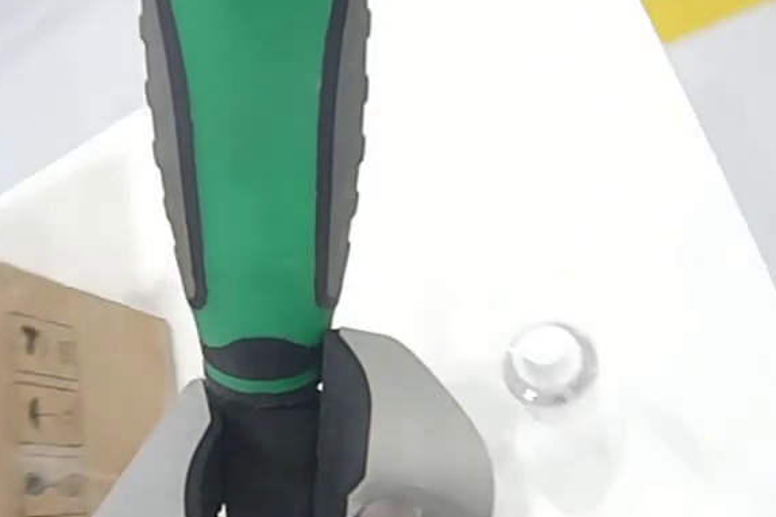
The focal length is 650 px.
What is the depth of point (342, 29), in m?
0.077
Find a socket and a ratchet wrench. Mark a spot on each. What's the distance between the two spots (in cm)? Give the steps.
Socket: pixel (552, 361), depth ≈ 27.4 cm
Ratchet wrench: pixel (255, 87), depth ≈ 7.8 cm
Gap across the image ≈ 11.8 cm
Depth gap = 27.4 - 7.8 = 19.6 cm
Total distance = √(gap across the image² + depth gap²) = √(11.8² + 19.6²) = 22.9 cm
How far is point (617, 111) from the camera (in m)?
0.372
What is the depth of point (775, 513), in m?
0.314
